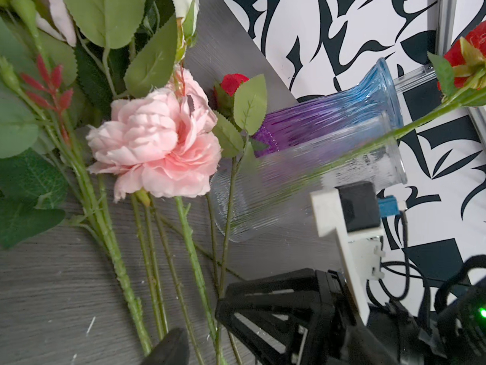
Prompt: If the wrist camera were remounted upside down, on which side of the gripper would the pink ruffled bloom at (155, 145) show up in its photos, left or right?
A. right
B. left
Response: A.

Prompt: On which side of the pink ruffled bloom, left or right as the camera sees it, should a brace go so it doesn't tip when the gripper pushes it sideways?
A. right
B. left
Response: B.

